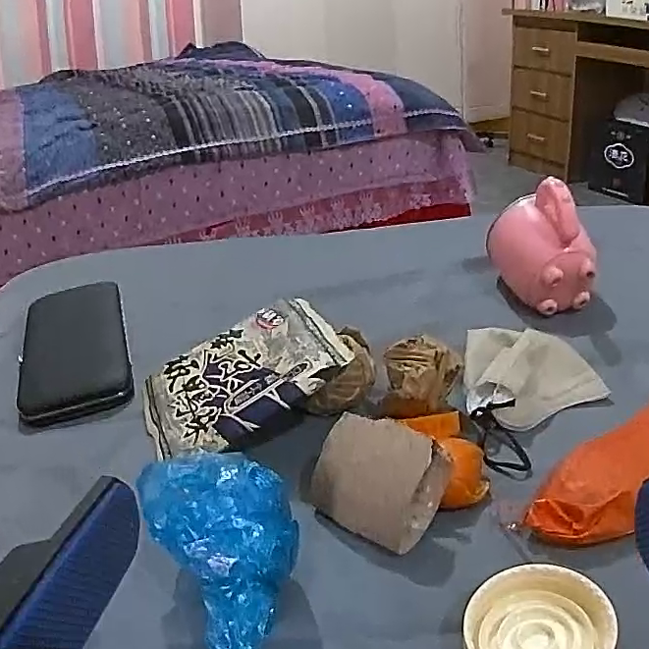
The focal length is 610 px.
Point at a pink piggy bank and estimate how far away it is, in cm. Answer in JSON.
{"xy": [538, 243], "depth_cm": 43.3}
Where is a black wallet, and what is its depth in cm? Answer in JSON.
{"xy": [75, 367], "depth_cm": 36.5}
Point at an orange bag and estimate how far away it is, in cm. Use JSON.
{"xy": [581, 501], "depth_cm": 26.3}
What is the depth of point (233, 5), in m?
2.425
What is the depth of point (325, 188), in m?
1.310
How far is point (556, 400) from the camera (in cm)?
35.4
